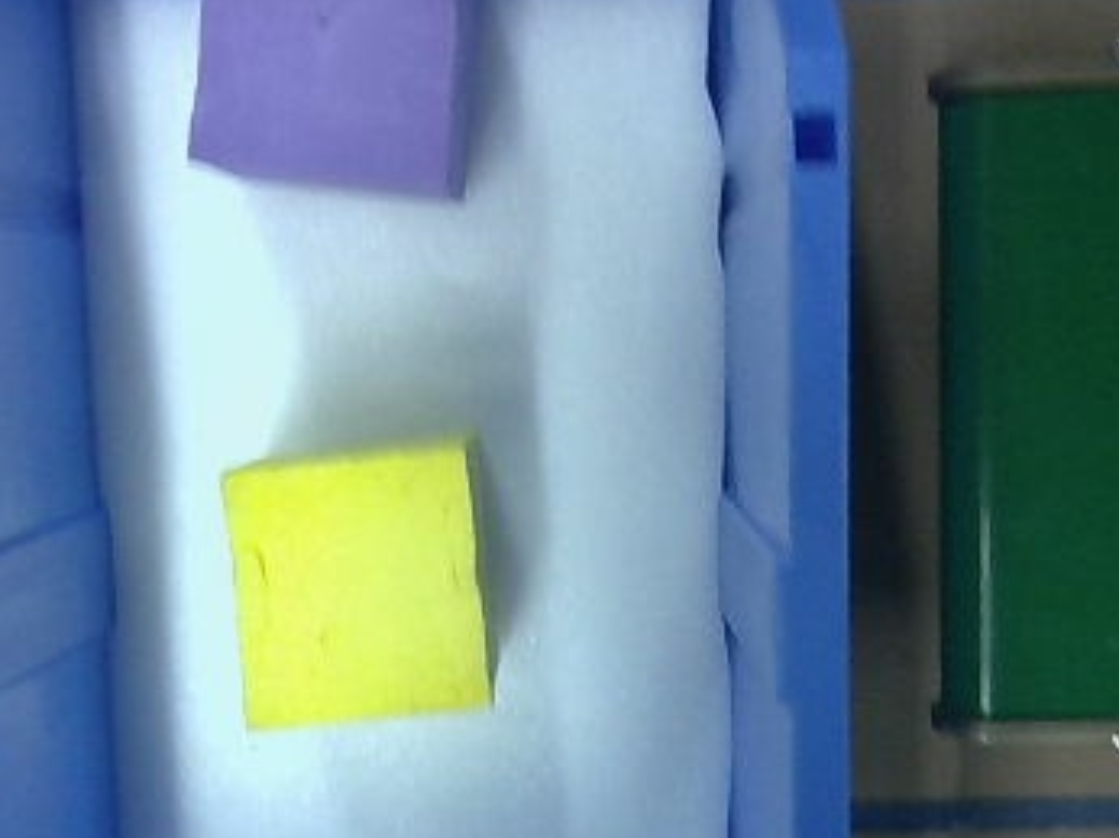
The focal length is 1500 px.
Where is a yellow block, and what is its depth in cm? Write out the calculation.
Pixel: (360, 587)
Edge pixels: (346, 454), (371, 718)
Span in pixels = √((371 − 346)² + (718 − 454)²) = 265 px
Physical span ≈ 6.3 cm
Depth = focal length × physical span / span in pixels = 1500 × 6.3 / 265 = 35.7 cm
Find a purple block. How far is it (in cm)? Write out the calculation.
Pixel: (331, 40)
Edge pixels: (203, 30), (473, 55)
Span in pixels = √((473 − 203)² + (55 − 30)²) = 271 px
Physical span ≈ 6.5 cm
Depth = focal length × physical span / span in pixels = 1500 × 6.5 / 271 = 36.0 cm
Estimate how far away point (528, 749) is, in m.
0.421
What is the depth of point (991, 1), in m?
0.417
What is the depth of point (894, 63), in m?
0.420
